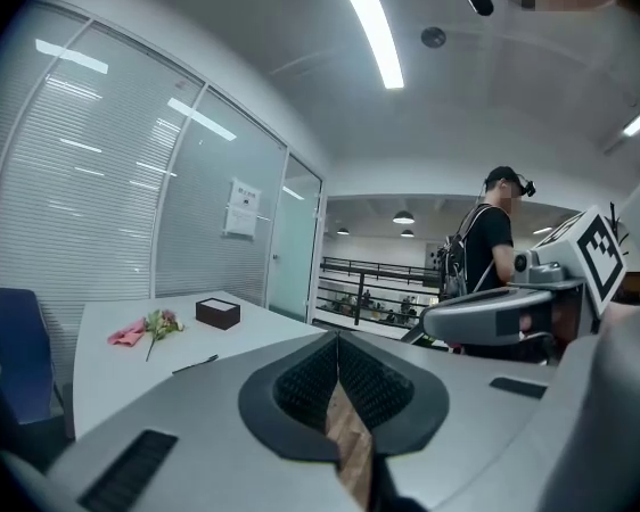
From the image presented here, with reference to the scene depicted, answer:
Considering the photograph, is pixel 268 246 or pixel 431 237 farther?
pixel 431 237

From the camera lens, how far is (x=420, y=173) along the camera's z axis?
7.021ft

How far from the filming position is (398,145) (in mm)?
2316

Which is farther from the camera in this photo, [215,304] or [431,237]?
[431,237]

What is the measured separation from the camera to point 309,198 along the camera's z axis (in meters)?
2.56

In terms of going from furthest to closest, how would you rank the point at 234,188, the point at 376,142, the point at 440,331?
the point at 376,142
the point at 234,188
the point at 440,331

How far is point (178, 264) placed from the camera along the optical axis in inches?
42.16

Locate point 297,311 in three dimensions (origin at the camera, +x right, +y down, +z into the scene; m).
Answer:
(-0.351, 0.859, 2.615)

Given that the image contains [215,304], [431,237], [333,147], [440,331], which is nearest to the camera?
[440,331]

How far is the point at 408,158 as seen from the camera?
2244 mm

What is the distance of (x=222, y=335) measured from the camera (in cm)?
71.3

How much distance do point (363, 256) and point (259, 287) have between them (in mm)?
3411

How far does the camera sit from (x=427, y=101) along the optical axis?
5.561ft

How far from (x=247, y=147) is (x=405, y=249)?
4.10 meters

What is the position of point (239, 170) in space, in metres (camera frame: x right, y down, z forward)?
(-0.745, -0.776, 1.409)

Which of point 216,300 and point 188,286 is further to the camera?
point 188,286

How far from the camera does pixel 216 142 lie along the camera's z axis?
45.63 inches

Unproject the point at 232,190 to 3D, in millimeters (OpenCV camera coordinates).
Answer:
(-775, -569, 1387)

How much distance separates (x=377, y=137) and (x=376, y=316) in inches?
125.96

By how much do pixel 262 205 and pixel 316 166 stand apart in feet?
4.12

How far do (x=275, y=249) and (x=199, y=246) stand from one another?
92.7 centimetres

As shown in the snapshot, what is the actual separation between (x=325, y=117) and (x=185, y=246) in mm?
2662

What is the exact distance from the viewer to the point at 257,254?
1.76 meters
